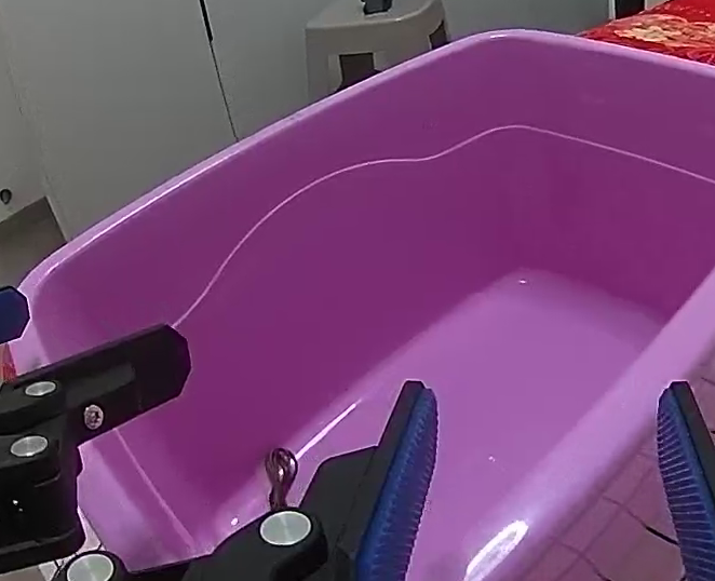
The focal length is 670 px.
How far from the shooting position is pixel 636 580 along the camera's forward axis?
29.5 centimetres

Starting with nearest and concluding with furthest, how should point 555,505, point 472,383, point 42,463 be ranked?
1. point 42,463
2. point 555,505
3. point 472,383

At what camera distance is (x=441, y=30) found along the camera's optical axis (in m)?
1.488

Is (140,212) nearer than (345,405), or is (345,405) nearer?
(140,212)

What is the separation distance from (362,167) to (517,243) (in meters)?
0.154

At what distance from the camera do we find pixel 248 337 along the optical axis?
1.236ft

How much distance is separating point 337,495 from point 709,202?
1.093ft

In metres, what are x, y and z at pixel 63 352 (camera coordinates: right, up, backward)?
(-0.139, -0.029, -0.287)

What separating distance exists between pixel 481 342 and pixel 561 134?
15.3 cm

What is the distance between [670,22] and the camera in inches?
36.70

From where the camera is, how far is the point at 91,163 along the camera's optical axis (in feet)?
5.164

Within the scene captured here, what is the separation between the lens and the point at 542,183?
44.5 centimetres

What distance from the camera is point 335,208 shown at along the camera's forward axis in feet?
1.274

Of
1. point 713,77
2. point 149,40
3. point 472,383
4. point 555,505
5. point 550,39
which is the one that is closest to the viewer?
point 555,505

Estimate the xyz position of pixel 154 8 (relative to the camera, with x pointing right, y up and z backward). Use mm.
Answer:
(-531, 658, -1471)

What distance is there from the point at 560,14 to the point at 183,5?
4.474ft

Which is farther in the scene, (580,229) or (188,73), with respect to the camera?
(188,73)

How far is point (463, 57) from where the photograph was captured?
15.93 inches

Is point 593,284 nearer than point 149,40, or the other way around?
point 593,284

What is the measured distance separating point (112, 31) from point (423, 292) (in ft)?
4.378

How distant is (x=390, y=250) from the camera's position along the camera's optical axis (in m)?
0.424

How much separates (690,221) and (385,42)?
1164 mm

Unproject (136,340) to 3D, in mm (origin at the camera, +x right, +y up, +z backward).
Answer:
(-54, -12, -155)
